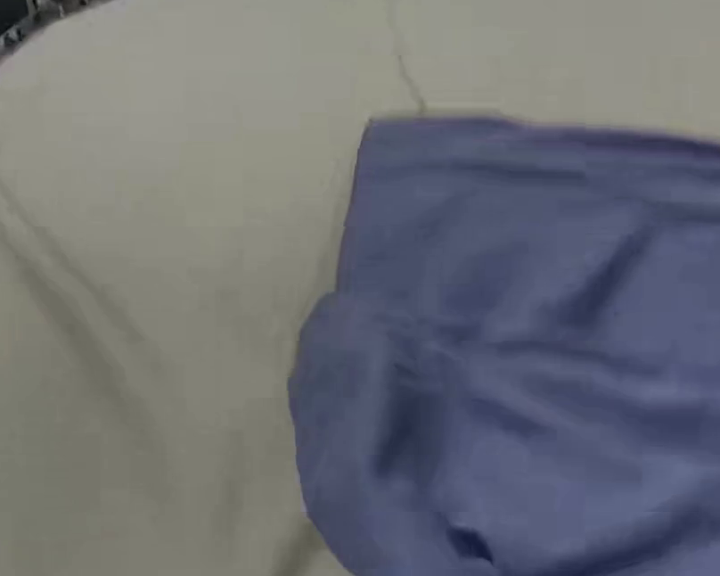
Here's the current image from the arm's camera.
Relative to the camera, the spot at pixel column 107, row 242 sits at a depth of 325 mm.
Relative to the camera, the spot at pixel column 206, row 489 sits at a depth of 198 mm.
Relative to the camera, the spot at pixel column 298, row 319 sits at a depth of 249 mm.
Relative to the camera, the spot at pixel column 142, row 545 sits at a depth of 186 mm.
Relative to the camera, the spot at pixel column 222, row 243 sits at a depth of 299 mm.
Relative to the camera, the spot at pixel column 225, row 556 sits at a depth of 181 mm.
